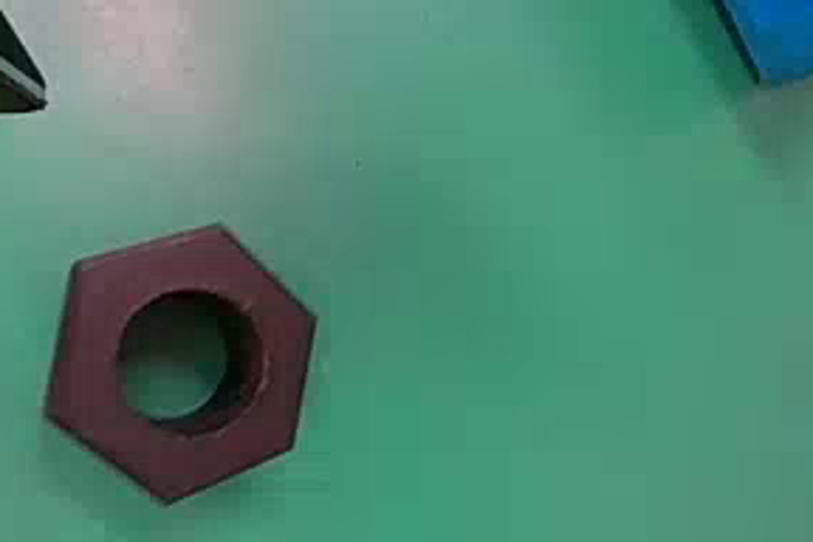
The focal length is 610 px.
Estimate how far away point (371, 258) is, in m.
0.296
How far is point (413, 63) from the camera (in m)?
0.306
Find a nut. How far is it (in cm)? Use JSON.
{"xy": [184, 453], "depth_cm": 20.9}
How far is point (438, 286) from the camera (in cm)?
31.3
